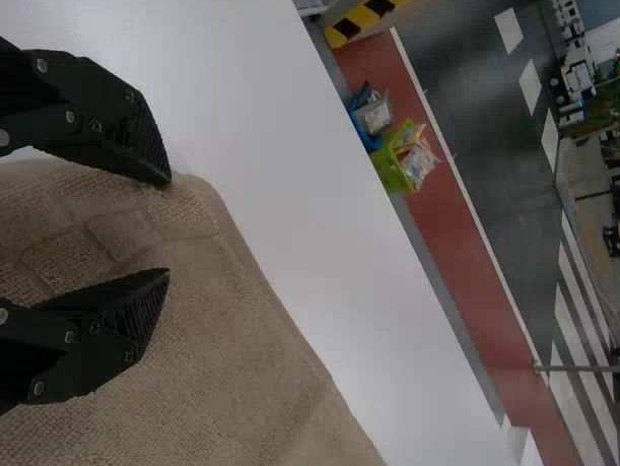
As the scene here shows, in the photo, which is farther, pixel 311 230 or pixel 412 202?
pixel 412 202

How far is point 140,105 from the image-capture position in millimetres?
162

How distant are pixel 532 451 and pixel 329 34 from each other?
8.058ft

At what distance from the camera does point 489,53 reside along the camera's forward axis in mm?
4600

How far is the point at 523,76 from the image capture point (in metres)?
5.811

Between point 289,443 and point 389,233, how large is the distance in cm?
21.4

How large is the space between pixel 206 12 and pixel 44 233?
19.3 centimetres

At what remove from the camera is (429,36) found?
3167mm

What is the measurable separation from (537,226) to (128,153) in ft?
15.975

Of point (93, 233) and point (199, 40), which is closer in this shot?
point (93, 233)

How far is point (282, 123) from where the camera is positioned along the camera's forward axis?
1.014 feet

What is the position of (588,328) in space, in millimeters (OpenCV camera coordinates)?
(3514, 1207, 5026)

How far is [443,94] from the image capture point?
307.9 centimetres

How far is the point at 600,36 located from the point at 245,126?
13.240m

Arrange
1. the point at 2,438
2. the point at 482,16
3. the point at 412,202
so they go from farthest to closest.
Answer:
the point at 482,16, the point at 412,202, the point at 2,438

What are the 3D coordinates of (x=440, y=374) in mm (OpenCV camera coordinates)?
(132, 143, 404)

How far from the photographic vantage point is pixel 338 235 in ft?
1.086

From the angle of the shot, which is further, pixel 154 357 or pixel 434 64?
pixel 434 64

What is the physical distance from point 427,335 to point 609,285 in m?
8.027

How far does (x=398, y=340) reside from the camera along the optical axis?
0.361 meters

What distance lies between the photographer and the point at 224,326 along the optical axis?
23.0 cm

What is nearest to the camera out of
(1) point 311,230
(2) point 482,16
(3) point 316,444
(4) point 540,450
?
(3) point 316,444

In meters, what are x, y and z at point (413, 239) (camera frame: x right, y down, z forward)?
(0.559, 0.032, 2.157)
